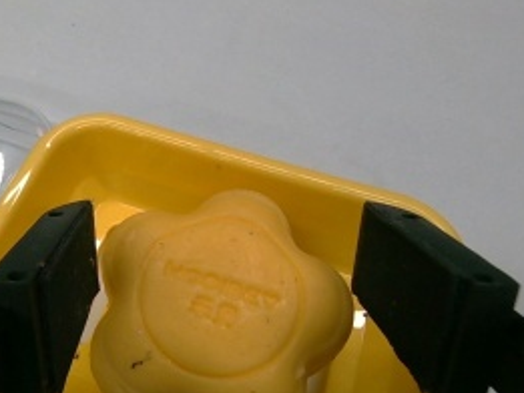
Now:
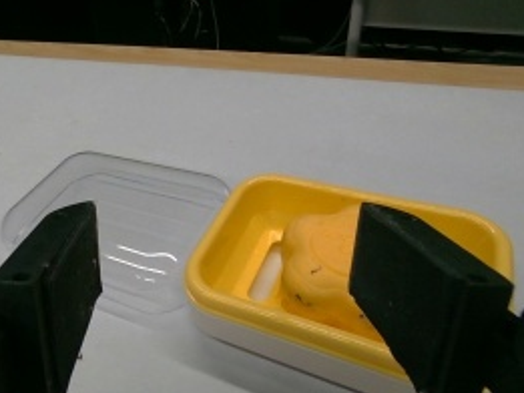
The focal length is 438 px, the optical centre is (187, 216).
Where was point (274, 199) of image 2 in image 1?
[110, 156]
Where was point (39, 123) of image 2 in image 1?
out of view
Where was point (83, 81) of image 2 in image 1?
out of view
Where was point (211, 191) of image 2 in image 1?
[32, 119]
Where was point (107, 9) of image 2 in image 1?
out of view
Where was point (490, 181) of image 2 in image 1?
[432, 106]
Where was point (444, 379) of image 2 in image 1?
on the gripper
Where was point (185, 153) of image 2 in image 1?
out of view
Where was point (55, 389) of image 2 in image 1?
on the gripper
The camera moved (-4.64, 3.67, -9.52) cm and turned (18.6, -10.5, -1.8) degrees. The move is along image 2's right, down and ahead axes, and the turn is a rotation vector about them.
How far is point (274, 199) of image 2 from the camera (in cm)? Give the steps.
In image 1: (110, 156)
Lens distortion: small
Without the rotation = (110, 156) rotated by (-18.6, 10.5, 1.8) degrees = (191, 299)
Disparity in y = 299 - 199 = 100 px
Pixels from centre = 299 - 216 = 83 px
Depth = (focal length * move down - pixels from centre * move ahead) / disparity = (438 * 3.67 - 83 * (-9.52)) / 100 = (1607.46 - (-790.16)) / 100 = 2397.62 / 100 = 24.0 cm
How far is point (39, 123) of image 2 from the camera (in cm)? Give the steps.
In image 1: out of view, so can't triangulate
Depth by eye: about 39.8 cm
